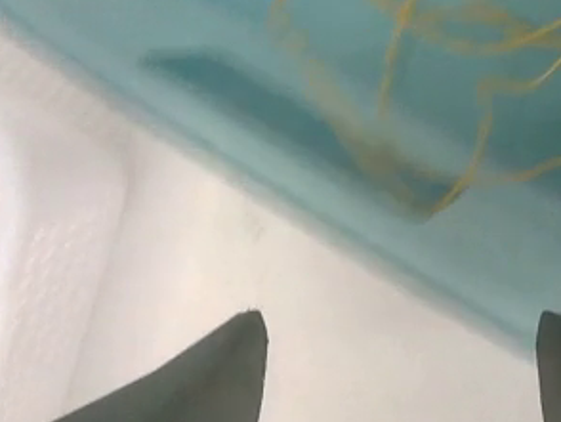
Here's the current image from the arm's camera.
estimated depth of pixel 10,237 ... 287mm
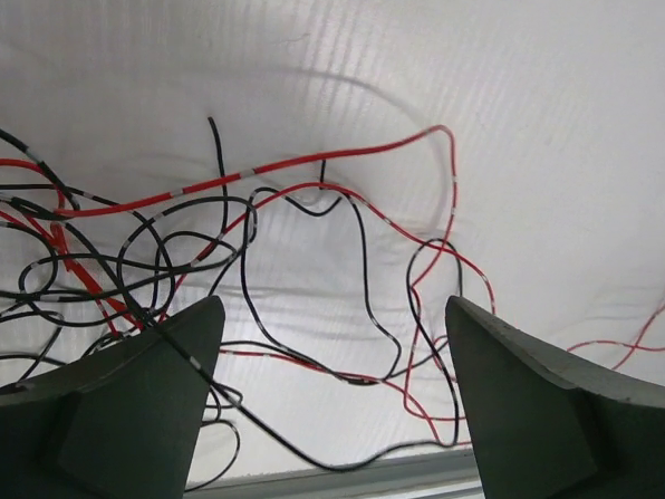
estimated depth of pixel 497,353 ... 97mm
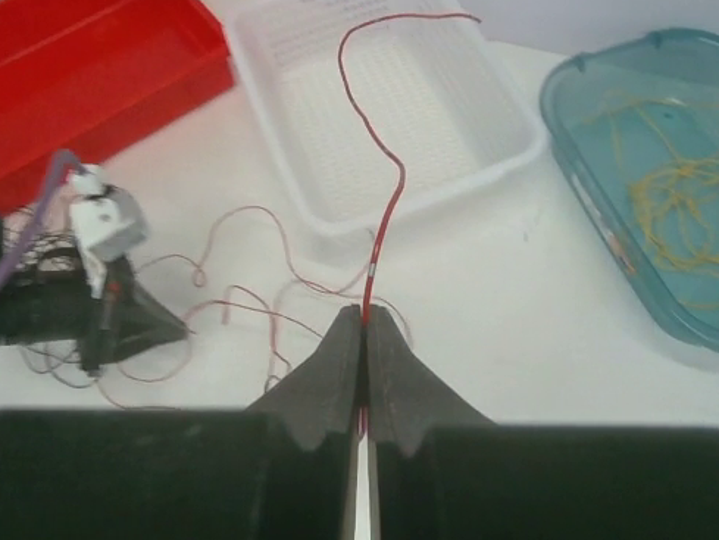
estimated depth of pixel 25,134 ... 756mm
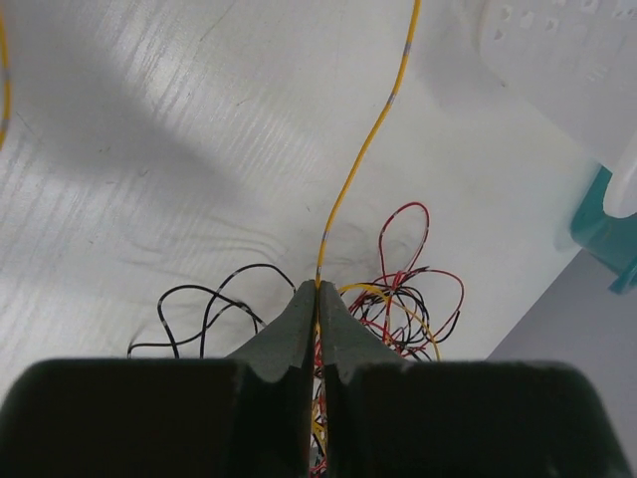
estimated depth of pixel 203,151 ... 159mm
